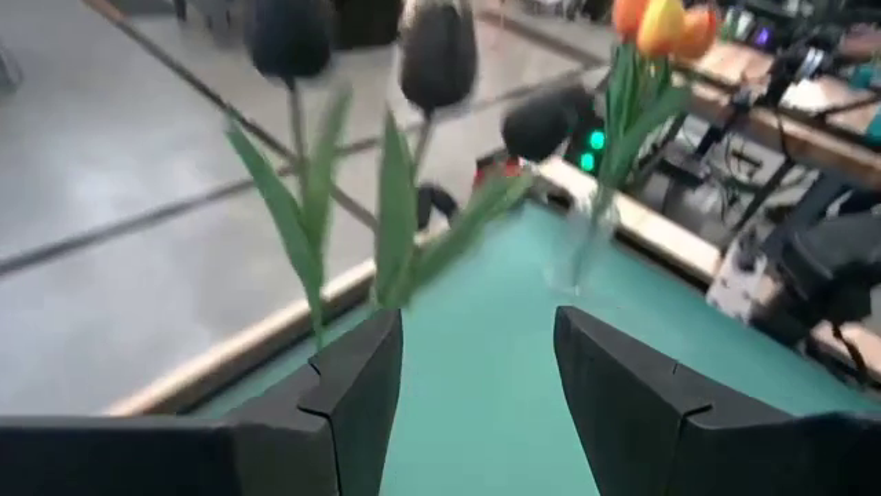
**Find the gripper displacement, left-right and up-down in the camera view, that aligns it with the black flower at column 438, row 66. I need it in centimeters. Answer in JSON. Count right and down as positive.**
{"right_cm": -1.2, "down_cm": -6.4}

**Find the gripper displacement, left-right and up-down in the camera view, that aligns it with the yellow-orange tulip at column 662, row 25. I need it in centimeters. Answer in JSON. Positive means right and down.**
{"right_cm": 16.1, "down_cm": -10.4}

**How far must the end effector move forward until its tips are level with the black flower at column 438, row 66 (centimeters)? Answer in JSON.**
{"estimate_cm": 9.7}

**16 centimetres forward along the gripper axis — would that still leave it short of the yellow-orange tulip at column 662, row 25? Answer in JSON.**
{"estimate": true}

